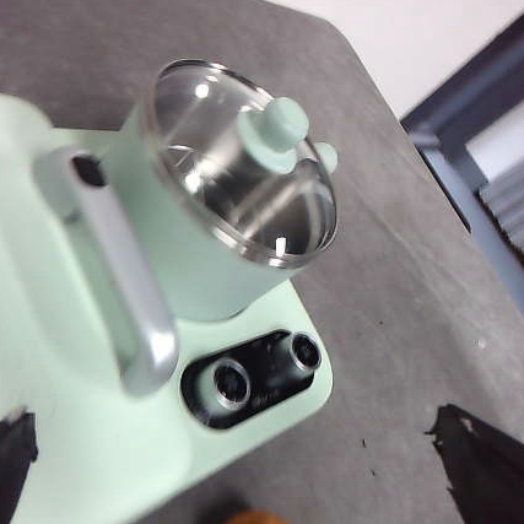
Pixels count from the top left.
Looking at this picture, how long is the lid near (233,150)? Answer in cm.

15.7cm

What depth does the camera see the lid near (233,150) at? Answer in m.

0.365m

